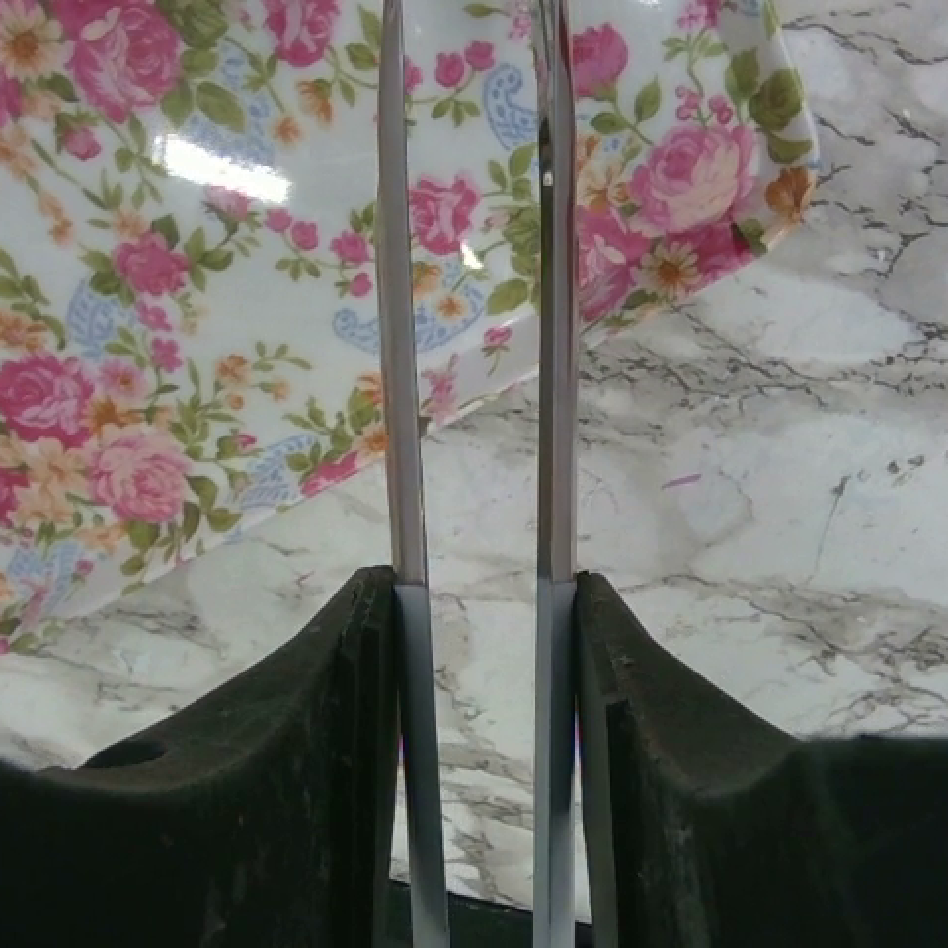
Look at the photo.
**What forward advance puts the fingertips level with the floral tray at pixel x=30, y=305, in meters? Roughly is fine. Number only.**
0.10

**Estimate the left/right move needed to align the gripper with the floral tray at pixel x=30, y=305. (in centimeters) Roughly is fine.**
12 to the left

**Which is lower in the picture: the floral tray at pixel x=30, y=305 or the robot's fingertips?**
the robot's fingertips

